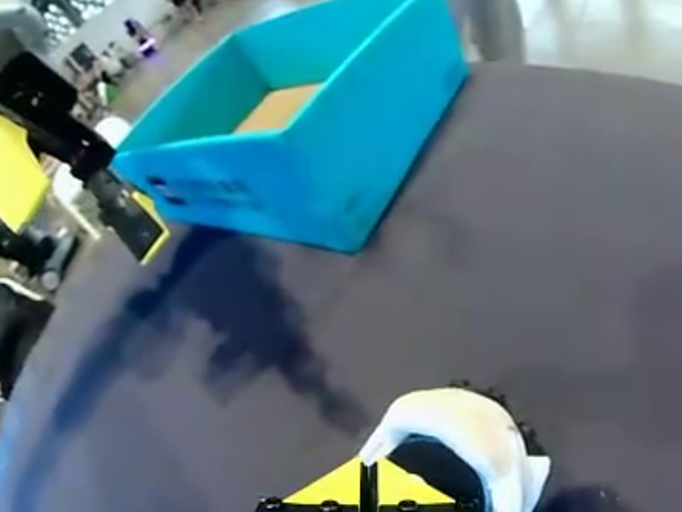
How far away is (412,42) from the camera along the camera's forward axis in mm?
351

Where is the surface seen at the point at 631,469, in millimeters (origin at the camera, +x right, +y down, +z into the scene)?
(171, 120, 165)

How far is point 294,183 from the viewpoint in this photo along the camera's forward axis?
0.30 metres

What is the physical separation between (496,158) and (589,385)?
0.23 m

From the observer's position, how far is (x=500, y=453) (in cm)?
12.2

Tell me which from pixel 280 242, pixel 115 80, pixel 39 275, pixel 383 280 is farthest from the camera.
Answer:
pixel 115 80

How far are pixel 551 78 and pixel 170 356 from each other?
1.753ft

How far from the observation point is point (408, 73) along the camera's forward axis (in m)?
0.36

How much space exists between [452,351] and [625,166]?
9.21 inches

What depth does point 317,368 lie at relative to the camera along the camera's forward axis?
0.30 meters

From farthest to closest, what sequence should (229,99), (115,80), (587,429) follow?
1. (115,80)
2. (229,99)
3. (587,429)

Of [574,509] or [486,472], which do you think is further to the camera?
[574,509]

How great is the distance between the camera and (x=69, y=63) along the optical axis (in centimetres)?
542.9

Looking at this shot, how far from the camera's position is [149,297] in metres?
0.47

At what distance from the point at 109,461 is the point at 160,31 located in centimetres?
816.2

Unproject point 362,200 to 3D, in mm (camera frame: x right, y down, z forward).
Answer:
(18, -47, 341)

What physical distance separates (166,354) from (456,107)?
0.42m

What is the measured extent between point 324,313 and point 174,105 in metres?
0.41

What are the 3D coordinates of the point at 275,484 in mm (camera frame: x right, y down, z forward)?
(-52, 167, 259)

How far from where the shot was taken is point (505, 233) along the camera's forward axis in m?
0.30

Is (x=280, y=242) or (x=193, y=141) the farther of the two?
(x=280, y=242)

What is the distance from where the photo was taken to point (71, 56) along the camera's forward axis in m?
5.40
